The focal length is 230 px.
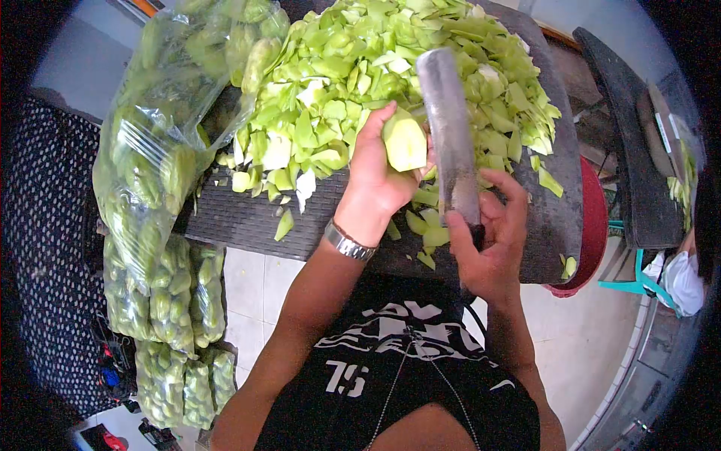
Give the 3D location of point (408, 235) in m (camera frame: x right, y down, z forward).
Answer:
(0.076, 0.018, 0.354)

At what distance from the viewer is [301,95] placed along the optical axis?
333 millimetres

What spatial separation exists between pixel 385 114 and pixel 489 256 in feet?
0.648

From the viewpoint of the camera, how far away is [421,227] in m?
0.347

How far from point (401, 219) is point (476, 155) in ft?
0.543

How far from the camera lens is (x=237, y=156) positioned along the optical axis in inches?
15.21

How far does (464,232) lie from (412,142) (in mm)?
112

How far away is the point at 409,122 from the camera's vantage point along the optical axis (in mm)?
241

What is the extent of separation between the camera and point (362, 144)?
0.255 m

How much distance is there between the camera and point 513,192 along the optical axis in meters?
0.174

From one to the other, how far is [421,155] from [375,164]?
0.177 feet

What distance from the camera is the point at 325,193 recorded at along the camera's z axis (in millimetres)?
378

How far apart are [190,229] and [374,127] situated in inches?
16.80

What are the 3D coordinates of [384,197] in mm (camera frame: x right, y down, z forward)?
(28, -29, 254)

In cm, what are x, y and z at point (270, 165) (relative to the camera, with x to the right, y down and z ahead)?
(-15.6, -10.4, 38.0)

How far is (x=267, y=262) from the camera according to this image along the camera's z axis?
113.9cm

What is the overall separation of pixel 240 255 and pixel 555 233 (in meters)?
1.304

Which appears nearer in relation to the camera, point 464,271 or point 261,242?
point 464,271

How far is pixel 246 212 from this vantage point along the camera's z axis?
38.9 cm
